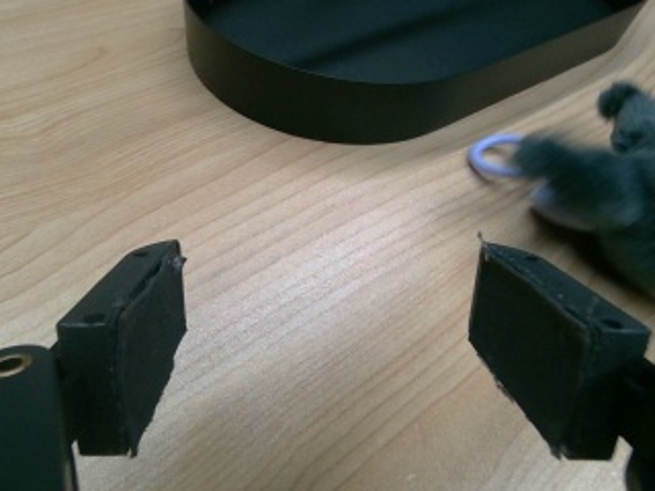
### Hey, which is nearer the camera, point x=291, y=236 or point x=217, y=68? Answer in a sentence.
Between point x=217, y=68 and point x=291, y=236, the nearer to the camera turns out to be point x=291, y=236.

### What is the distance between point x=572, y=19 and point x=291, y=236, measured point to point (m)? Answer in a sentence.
The 3D distance between point x=572, y=19 and point x=291, y=236 comes to 0.256 meters.

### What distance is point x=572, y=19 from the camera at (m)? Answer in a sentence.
The depth of point x=572, y=19 is 0.294 meters.

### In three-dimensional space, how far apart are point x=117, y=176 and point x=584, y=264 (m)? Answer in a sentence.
Measured in 3D, the distance from point x=117, y=176 to point x=584, y=264 is 0.178 meters.

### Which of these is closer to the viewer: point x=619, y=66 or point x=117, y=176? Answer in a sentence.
In the comparison between point x=619, y=66 and point x=117, y=176, the closer to the camera is point x=117, y=176.

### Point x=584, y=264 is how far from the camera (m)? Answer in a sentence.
Relative to the camera, point x=584, y=264 sits at a depth of 0.174 meters.

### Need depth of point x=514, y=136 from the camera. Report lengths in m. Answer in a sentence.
The scene depth at point x=514, y=136 is 0.213 meters.

